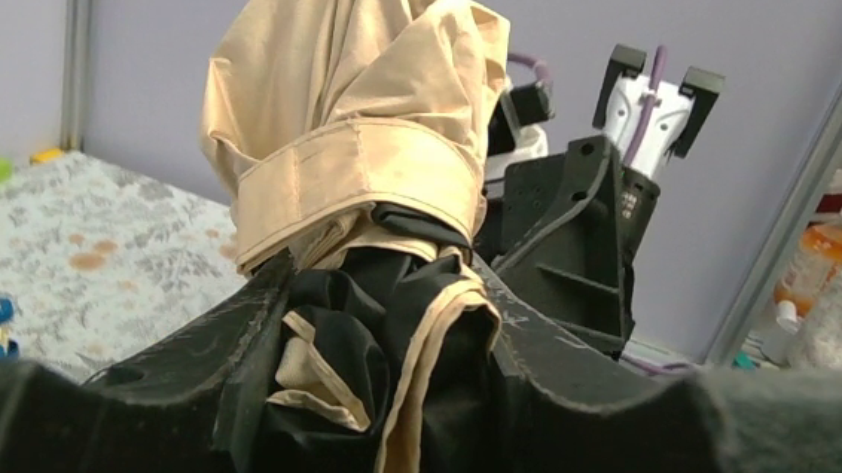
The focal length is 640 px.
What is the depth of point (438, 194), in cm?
11.9
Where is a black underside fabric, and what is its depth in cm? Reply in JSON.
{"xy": [362, 302], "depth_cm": 10.2}
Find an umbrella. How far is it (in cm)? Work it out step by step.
Location: (357, 60)
Edge pixels: (234, 215), (480, 223)
Span in the image = √((480 - 234)² + (223 - 215)²) = 246 px
Real span ≈ 4.9 cm
Distance = focal length · real span / span in the image = 640 · 4.9 / 246 = 12.7 cm
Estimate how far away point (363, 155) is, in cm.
12.0
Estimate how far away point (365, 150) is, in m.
0.121
